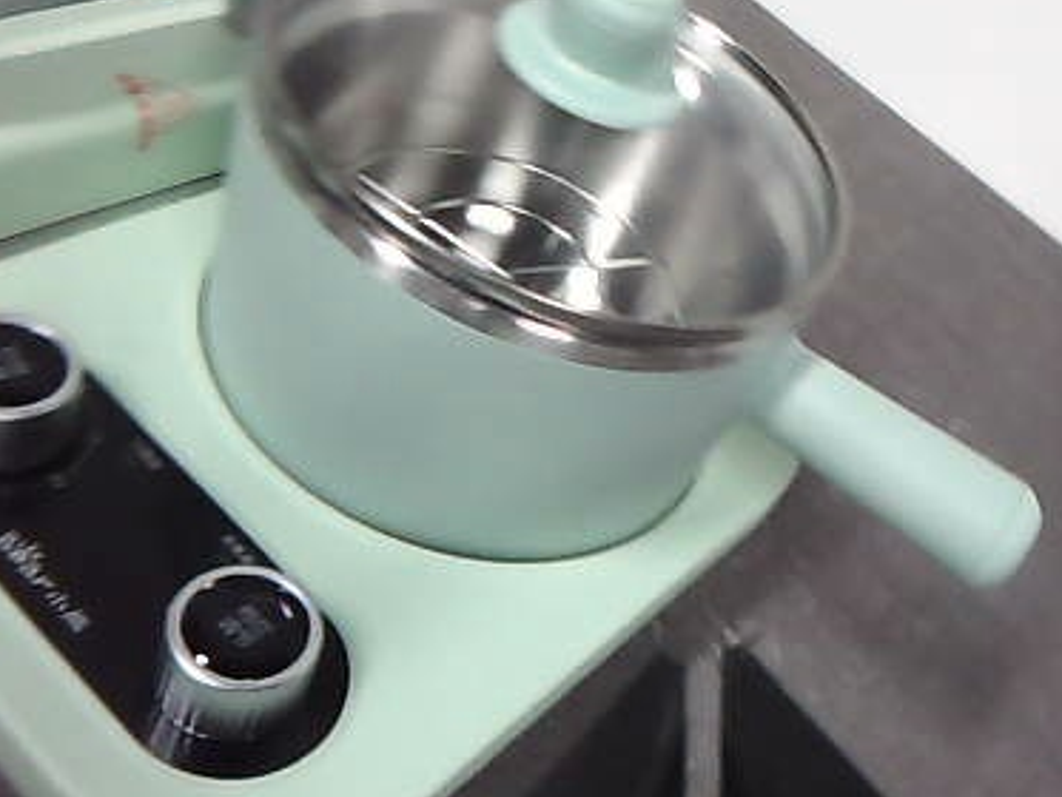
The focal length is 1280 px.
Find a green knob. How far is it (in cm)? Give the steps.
Position in the image: (590, 44)
Opposite edges: (499, 26), (675, 38)
Size in the image = √((675 - 499)² + (38 - 26)²) = 176 px
Actual size ≈ 4.4 cm
Depth = focal length · actual size / size in the image = 1280 · 4.4 / 176 = 32.0 cm
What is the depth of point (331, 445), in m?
0.318
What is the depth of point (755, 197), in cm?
37.3
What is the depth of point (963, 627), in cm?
47.8
